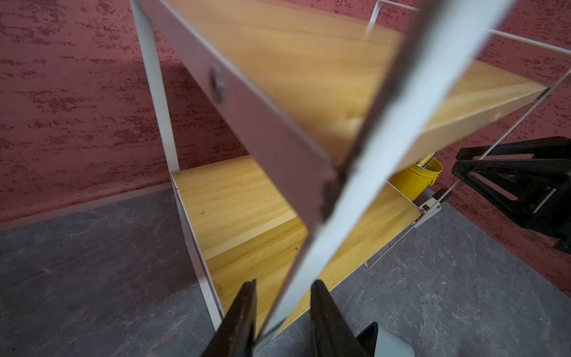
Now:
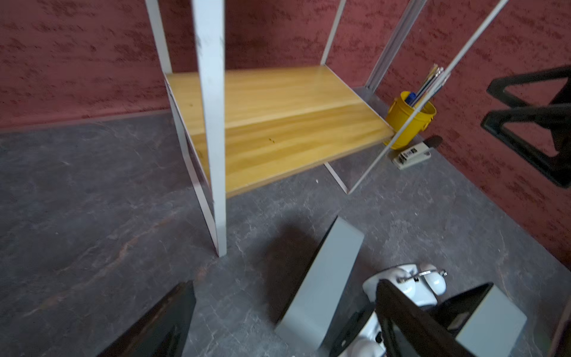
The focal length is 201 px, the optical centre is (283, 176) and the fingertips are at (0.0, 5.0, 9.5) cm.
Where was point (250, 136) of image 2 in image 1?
[274, 248]
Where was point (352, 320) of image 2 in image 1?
out of view
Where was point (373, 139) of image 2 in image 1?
[402, 228]
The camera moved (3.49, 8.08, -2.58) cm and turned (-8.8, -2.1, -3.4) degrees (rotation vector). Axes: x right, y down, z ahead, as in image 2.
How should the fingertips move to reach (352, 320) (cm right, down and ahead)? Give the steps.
In image 1: out of view, so can't triangulate
Estimated depth ~ 27.0 cm
Right of the camera ~ 9.4 cm
Down from the camera ~ 18.1 cm
From the fingertips = (right, down, depth) - fingertips = (9.4, 18.1, 27.0) - (0.0, 5.0, 9.5) = (9.4, 13.1, 17.5) cm
Would the fingertips close on that exact spot? no
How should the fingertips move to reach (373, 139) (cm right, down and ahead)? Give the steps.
In image 1: (402, 228)
Lens distortion: small, but non-square pixels can throw off triangulation
Estimated depth ~ 29.2 cm
Right of the camera ~ 13.1 cm
Down from the camera ~ -5.0 cm
From the fingertips = (right, down, depth) - fingertips = (13.1, -5.0, 29.2) - (0.0, 5.0, 9.5) = (13.1, -10.0, 19.7) cm
Would the fingertips close on that exact spot? no
